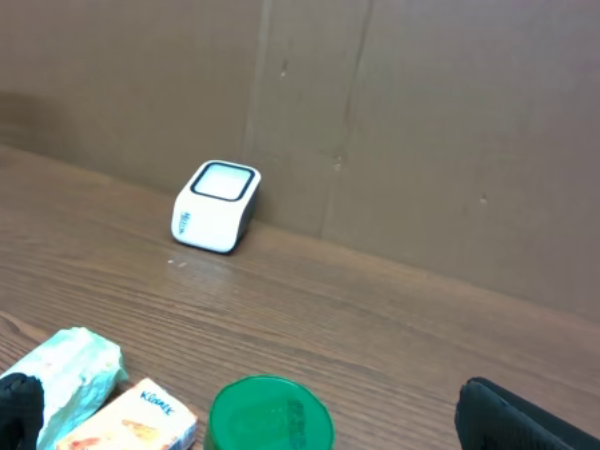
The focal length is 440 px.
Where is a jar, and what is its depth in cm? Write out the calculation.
Position in the image: (269, 434)
Endpoints: (207, 427), (332, 427)
Span in pixels = 332 - 207 = 125 px
Actual span ≈ 6.3 cm
Distance from the camera = focal length * actual span / span in pixels = 440 * 6.3 / 125 = 22.2 cm
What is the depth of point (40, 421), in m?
0.098
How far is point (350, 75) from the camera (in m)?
0.564
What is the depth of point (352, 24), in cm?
54.4
